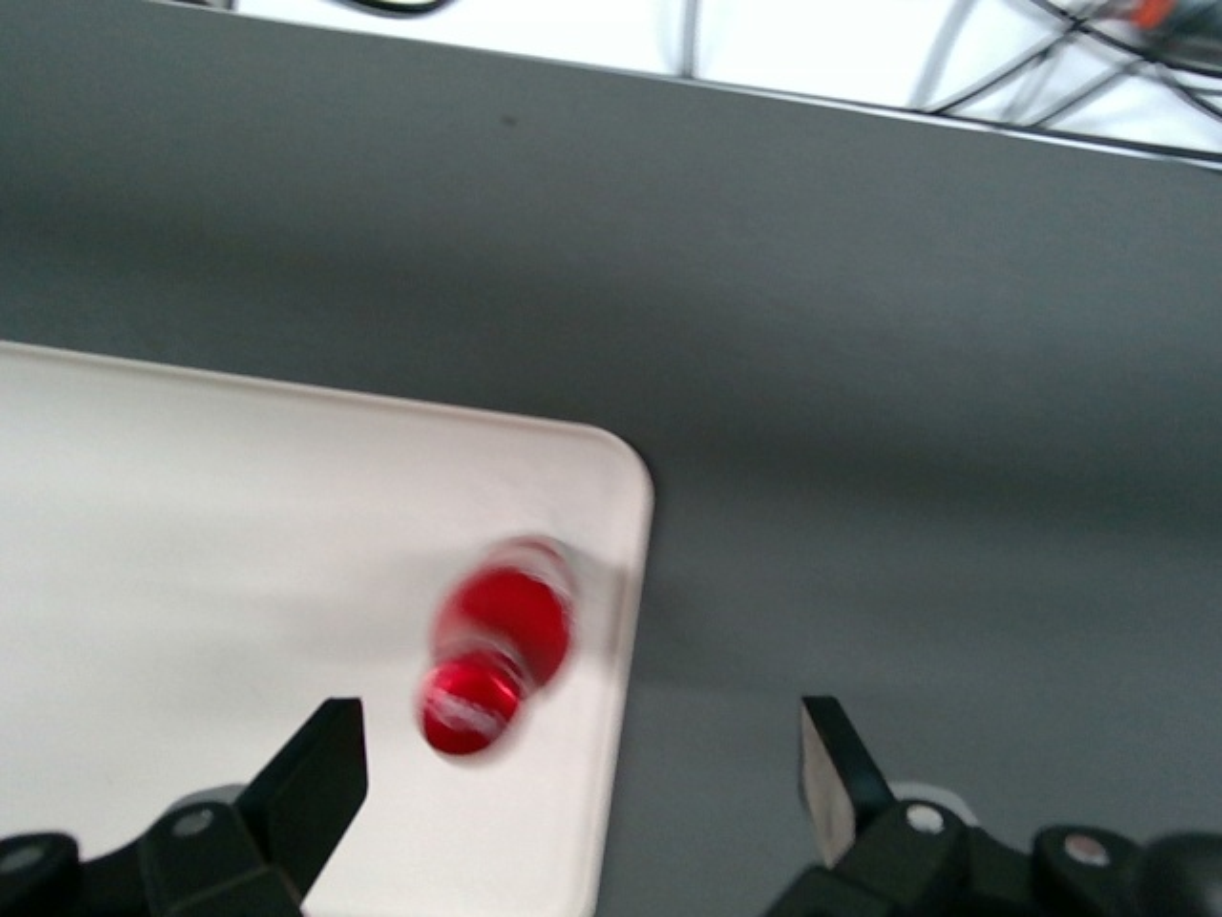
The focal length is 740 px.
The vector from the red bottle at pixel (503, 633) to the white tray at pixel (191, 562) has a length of 20.9 cm.
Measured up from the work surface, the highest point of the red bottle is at 17.0 cm.
